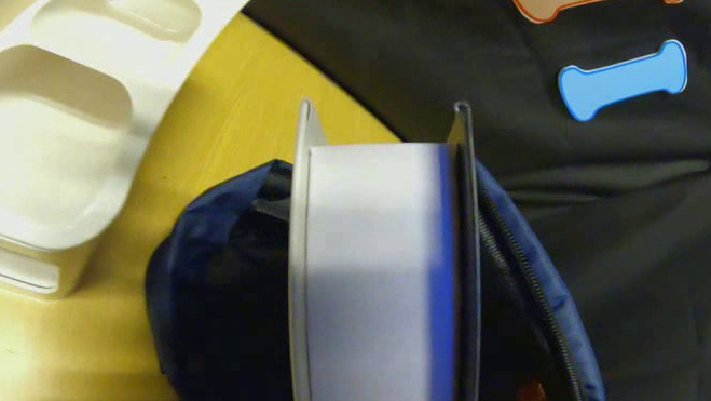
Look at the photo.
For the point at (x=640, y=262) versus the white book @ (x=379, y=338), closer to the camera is the white book @ (x=379, y=338).
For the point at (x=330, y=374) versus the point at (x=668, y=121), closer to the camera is the point at (x=330, y=374).
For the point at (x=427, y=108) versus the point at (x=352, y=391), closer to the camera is the point at (x=352, y=391).
